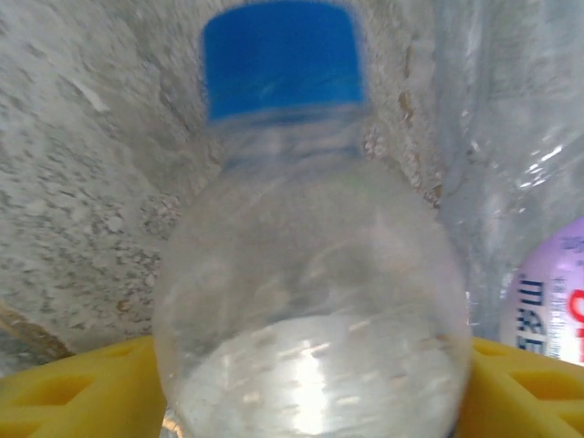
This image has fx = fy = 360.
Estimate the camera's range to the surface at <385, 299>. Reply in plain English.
The scene depth at the surface at <385, 299> is 0.068 m.
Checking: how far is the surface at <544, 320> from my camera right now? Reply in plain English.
Seen from the camera, the surface at <544, 320> lies at a depth of 0.093 m.
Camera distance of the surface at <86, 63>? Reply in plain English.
Looking through the camera, the surface at <86, 63> is about 0.079 m away.
